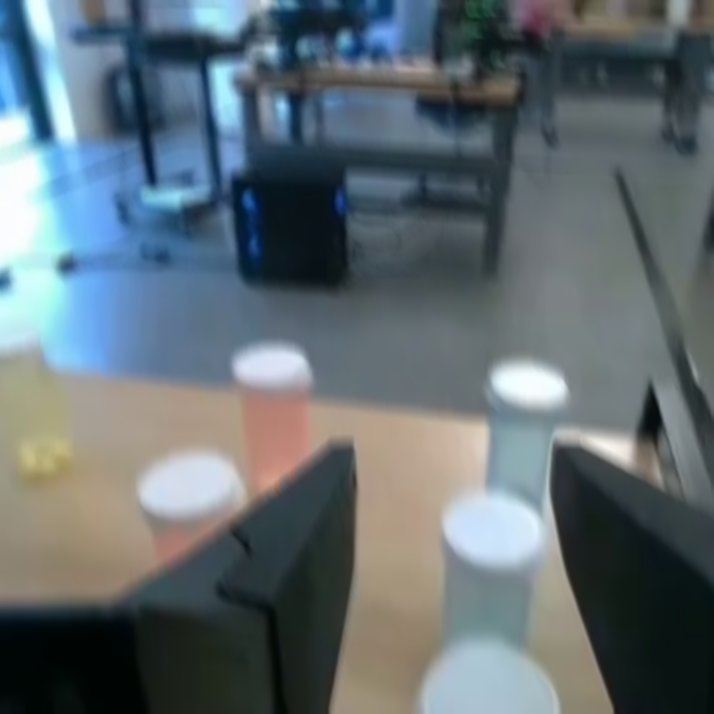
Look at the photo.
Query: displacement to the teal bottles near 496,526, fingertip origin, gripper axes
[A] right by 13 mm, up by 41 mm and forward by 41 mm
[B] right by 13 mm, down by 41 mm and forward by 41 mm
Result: B
